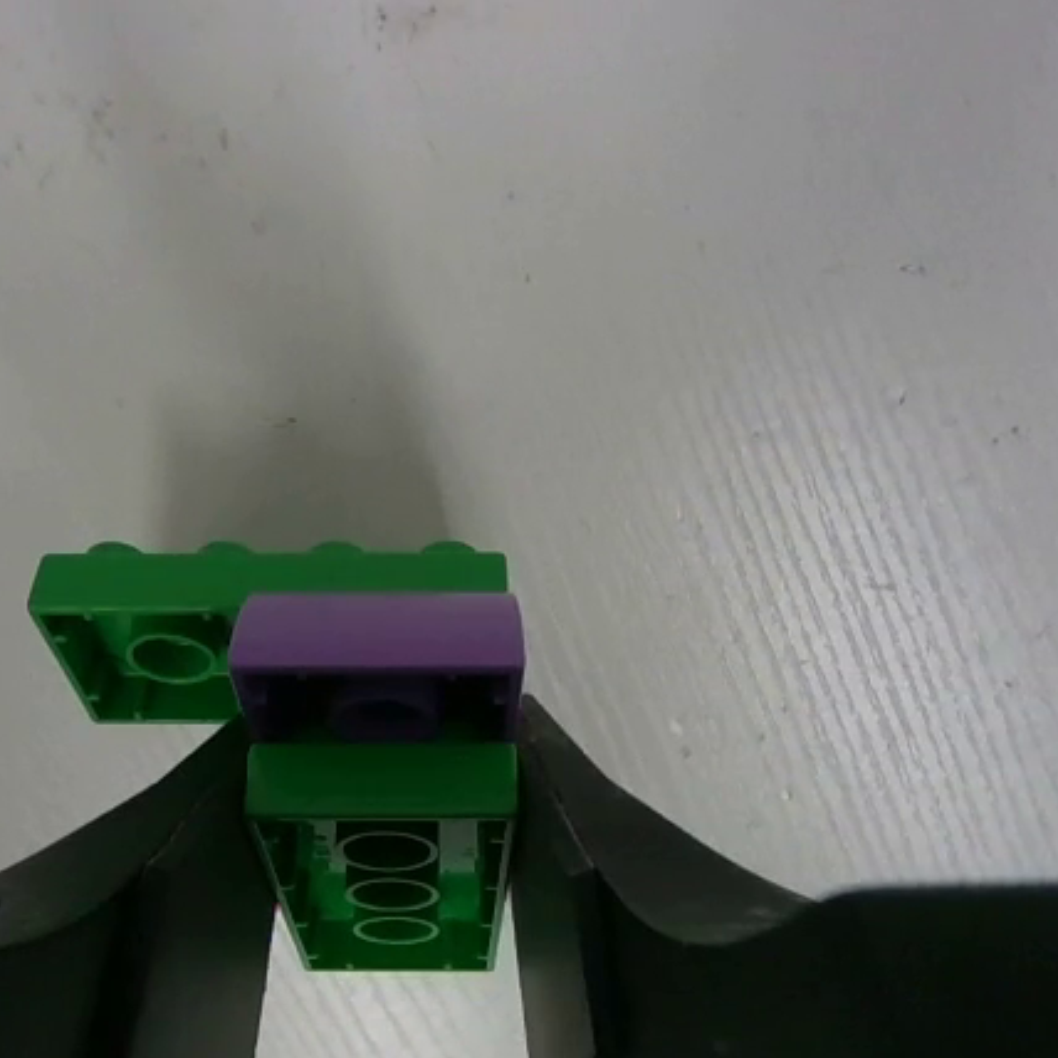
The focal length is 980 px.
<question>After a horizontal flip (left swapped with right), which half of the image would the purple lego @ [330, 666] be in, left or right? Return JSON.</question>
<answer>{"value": "right"}</answer>
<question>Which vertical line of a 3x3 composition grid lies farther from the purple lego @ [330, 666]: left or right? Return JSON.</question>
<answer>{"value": "right"}</answer>
